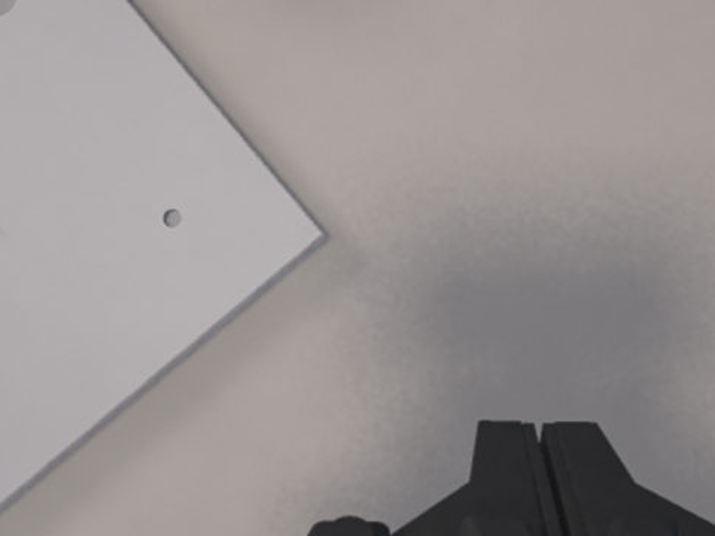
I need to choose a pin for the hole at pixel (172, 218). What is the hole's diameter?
4 mm

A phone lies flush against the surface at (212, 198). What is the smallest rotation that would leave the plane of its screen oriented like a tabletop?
0 degrees

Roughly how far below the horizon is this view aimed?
86 degrees

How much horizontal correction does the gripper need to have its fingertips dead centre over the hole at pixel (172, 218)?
84 mm

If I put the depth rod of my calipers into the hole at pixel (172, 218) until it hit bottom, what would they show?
3 mm

